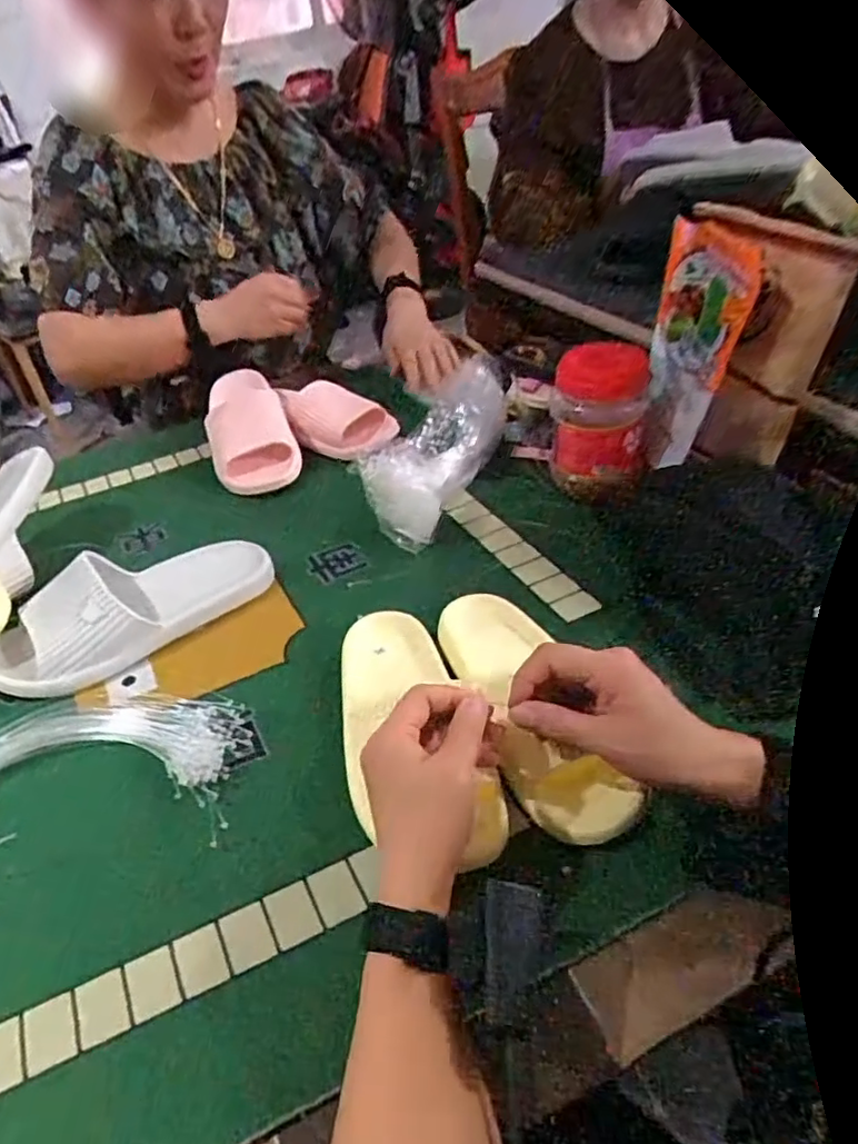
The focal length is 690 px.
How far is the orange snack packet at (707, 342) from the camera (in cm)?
69.8
